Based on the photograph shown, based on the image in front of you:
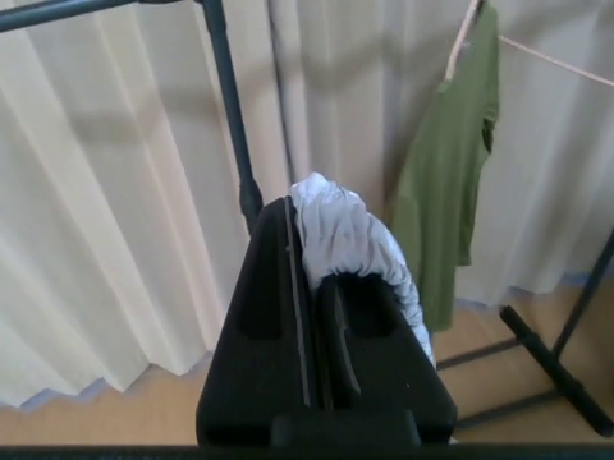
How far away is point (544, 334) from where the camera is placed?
1.305 m

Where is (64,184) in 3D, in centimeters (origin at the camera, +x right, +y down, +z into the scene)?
(-49.2, -9.3, 79.3)

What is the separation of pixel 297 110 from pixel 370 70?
15.6cm

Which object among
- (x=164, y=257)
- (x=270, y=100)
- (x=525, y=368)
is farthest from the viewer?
(x=525, y=368)

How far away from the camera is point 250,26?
0.679 meters

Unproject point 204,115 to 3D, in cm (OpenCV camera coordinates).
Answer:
(-20.1, -22.4, 78.8)

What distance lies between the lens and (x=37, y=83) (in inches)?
25.27

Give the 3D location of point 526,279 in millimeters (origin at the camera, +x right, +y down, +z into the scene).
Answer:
(685, 154, 1353)

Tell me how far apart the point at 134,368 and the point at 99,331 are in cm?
22.4

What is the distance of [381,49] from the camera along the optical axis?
29.79 inches

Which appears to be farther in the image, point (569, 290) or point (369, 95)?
point (569, 290)

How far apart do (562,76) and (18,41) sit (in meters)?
1.018

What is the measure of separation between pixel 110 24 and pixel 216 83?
0.207 metres

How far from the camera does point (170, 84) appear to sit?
0.698 m

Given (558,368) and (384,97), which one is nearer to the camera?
(384,97)

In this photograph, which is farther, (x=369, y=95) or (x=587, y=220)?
(x=587, y=220)

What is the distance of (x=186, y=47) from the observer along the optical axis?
2.287 feet

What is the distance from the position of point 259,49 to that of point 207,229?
39.7 centimetres

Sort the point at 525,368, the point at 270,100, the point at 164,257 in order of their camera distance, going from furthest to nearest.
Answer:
the point at 525,368 → the point at 164,257 → the point at 270,100

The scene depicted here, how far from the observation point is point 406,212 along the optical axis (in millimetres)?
497

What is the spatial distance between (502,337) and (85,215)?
121.2cm

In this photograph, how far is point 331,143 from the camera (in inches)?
35.21

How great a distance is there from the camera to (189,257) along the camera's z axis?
100.6 centimetres
